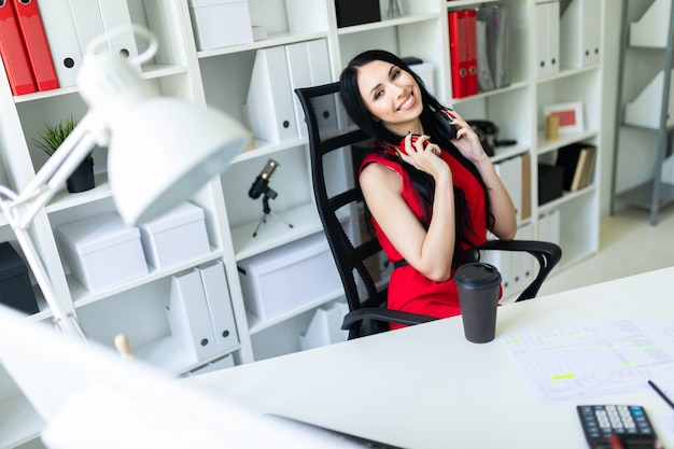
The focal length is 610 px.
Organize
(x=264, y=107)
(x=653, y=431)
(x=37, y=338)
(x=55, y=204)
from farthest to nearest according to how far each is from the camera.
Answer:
1. (x=264, y=107)
2. (x=55, y=204)
3. (x=653, y=431)
4. (x=37, y=338)

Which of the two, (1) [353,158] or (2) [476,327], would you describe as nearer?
(2) [476,327]

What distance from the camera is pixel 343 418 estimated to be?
112 cm

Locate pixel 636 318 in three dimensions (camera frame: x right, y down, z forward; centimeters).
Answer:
(65, 20, 132)

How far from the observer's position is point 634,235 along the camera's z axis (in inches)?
146

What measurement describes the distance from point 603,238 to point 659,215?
505mm

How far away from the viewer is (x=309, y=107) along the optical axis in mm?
1819

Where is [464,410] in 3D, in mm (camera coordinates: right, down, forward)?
(229, 334, 1103)

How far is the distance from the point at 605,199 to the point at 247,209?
2.64 m

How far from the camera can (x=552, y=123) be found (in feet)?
10.7

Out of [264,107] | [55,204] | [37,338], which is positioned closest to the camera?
[37,338]

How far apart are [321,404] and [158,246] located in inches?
43.4

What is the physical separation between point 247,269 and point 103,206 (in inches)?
22.5

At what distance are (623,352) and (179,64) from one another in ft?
5.15

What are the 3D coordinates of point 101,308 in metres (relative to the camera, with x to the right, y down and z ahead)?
(-0.87, 0.31, 2.28)

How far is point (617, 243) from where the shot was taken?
364cm

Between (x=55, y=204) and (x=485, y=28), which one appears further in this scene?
(x=485, y=28)

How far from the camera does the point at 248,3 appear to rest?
2.14 meters

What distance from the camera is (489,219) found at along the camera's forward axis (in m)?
1.98

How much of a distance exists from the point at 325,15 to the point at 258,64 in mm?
309

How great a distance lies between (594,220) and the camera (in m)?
3.49

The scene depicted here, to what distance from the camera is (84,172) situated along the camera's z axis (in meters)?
1.93

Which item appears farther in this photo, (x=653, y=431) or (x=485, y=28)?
(x=485, y=28)
